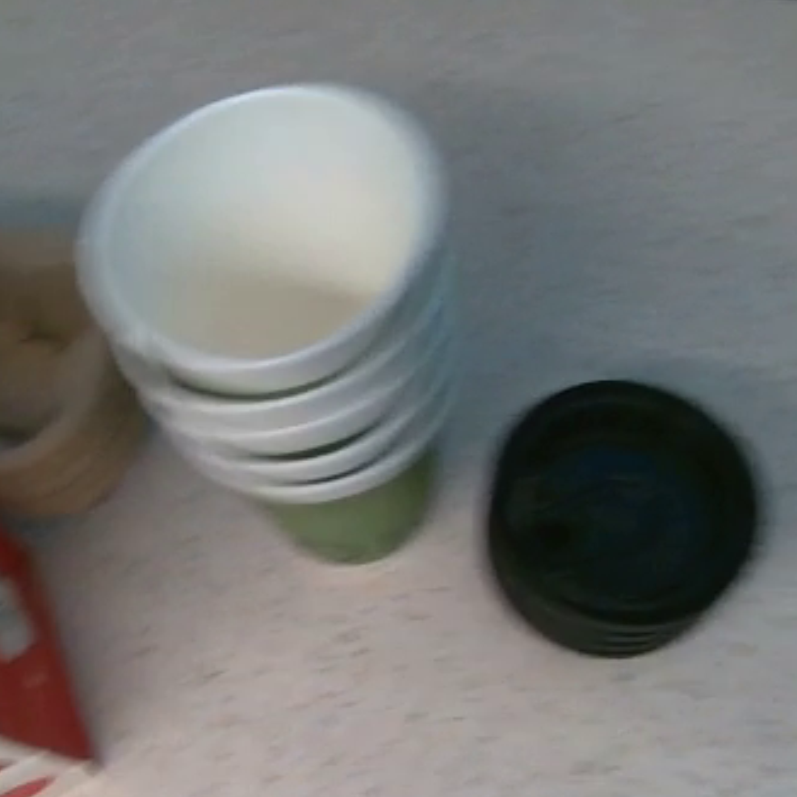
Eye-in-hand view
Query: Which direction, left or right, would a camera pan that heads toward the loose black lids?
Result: right
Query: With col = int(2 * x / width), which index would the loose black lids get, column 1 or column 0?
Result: column 1
